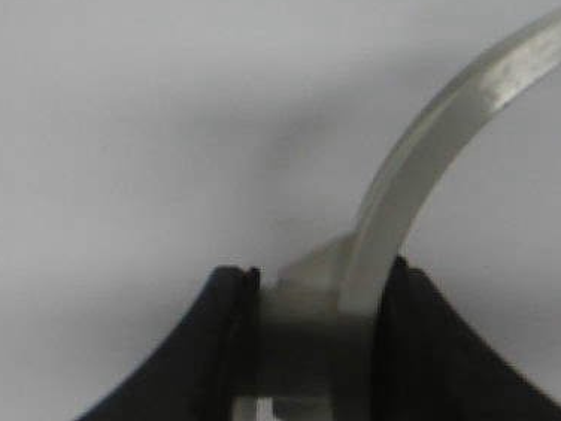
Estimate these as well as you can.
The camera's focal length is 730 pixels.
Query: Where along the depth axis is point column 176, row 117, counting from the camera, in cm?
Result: 23.7 cm
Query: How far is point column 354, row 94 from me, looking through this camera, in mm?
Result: 239 mm
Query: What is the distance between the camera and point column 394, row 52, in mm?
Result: 239 mm
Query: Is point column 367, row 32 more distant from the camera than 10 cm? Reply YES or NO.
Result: YES
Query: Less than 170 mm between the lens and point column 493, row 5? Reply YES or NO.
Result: NO
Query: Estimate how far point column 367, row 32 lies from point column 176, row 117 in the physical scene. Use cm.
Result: 6.9 cm
